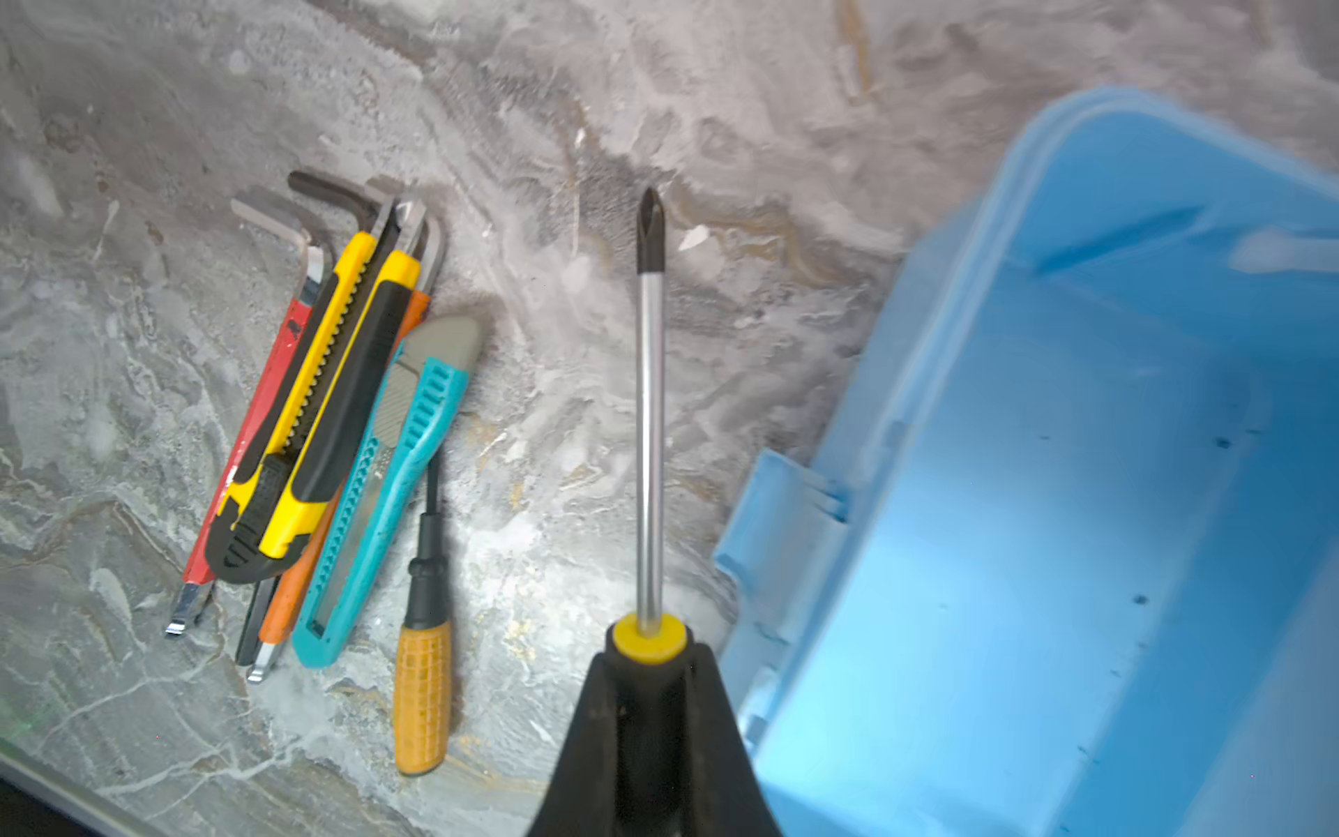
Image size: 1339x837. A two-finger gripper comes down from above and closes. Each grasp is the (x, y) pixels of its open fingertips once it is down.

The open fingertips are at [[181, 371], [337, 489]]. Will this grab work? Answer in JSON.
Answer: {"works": false, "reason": "finger_hits_object"}

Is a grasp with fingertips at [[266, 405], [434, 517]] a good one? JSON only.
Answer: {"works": true}

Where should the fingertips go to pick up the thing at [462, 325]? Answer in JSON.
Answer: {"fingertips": [[278, 375], [442, 494]]}

